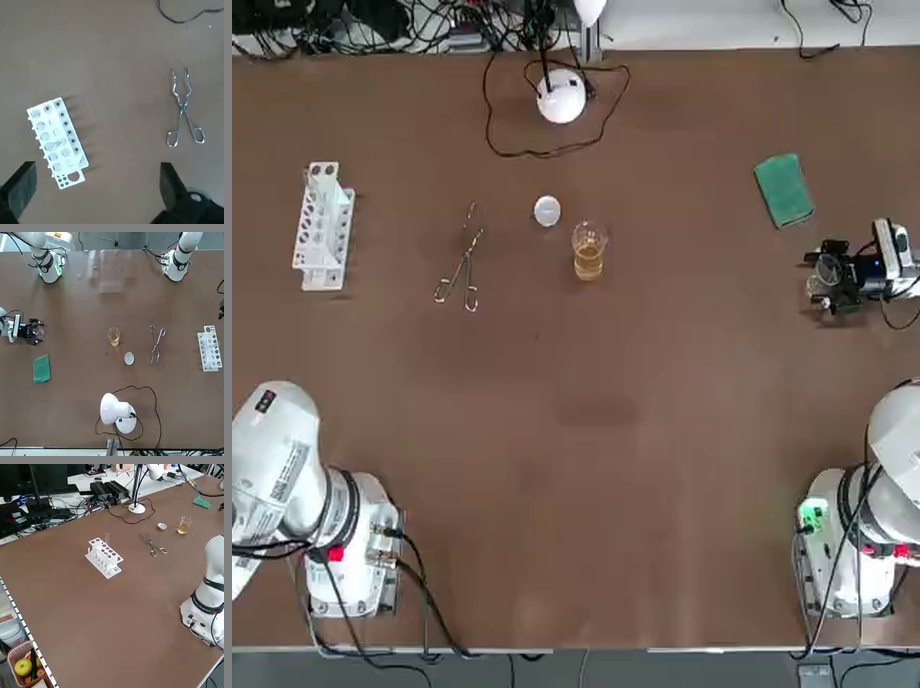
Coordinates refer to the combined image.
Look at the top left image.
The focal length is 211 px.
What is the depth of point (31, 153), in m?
0.62
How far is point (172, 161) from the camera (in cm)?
62.6
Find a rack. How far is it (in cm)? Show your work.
Position in the image: (57, 143)
Edge pixels: (43, 102), (76, 184)
Size in pixels = sqrt((76 - 43)**2 + (184 - 102)**2) = 88 px
True size ~ 22.3 cm
Depth = focal length * true size / size in pixels = 211 * 22.3 / 88 = 53.5 cm
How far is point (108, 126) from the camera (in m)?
0.62
